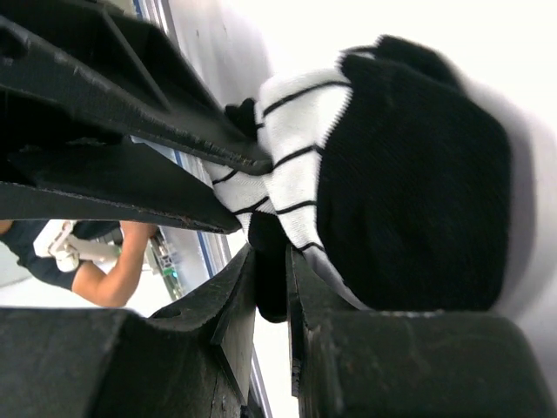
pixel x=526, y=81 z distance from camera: 55 millimetres.
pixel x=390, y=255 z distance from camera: 80 millimetres.
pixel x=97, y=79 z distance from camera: 97 millimetres.
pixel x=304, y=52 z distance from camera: 106 millimetres.
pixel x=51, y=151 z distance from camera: 124 millimetres.
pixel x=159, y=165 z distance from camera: 147 millimetres.
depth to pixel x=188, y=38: 204 millimetres.
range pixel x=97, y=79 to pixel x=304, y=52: 61 millimetres.
